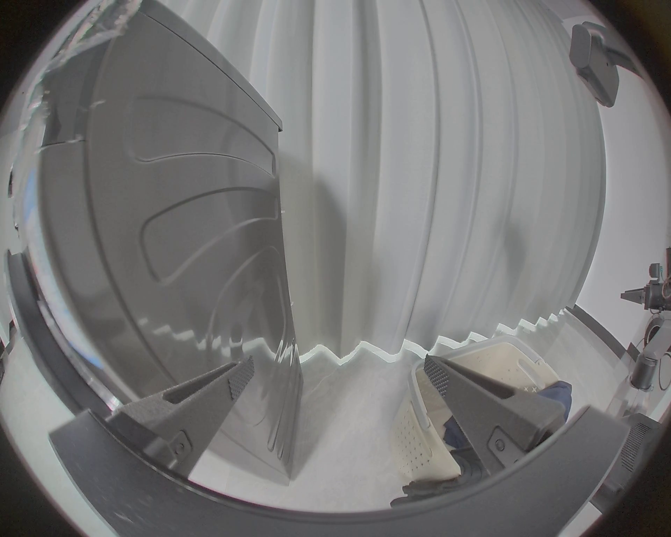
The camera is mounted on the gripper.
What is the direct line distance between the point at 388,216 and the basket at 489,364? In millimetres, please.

about 565 mm

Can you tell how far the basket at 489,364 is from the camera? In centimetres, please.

about 39.8 cm

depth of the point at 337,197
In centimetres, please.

about 50.6 cm

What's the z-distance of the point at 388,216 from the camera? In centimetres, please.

about 58.0 cm

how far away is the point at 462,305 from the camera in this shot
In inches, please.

about 28.0 in

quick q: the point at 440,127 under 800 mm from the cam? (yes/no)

yes

